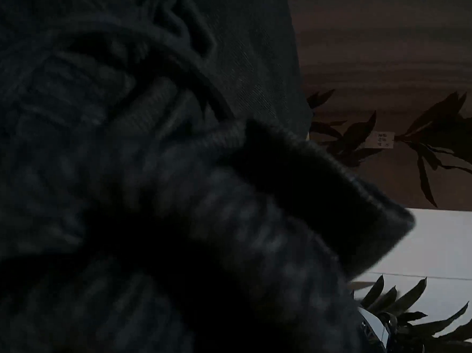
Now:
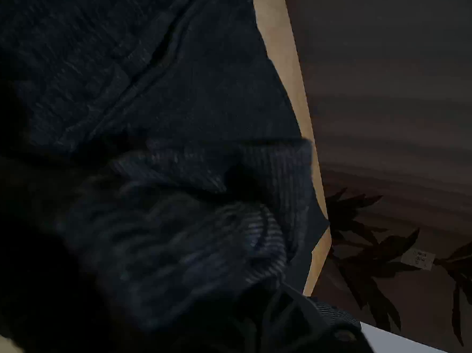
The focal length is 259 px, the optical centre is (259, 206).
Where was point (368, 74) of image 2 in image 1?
out of view
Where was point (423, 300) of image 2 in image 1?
[392, 176]
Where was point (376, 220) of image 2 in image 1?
[332, 115]
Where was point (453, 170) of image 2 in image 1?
[397, 47]
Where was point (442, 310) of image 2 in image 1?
[411, 180]
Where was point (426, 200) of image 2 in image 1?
[376, 84]
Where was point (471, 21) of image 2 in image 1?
out of view
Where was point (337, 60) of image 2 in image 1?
out of view
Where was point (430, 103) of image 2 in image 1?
out of view
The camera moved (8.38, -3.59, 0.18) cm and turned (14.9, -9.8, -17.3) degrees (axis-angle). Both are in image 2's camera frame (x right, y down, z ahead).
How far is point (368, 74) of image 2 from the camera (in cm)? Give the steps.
Same point in image 1: out of view, so can't triangulate
Depth ≈ 75.4 cm
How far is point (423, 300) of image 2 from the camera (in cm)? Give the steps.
Same point in image 1: (392, 176)
Lens distortion: too large to triangulate
Depth ≈ 104.7 cm
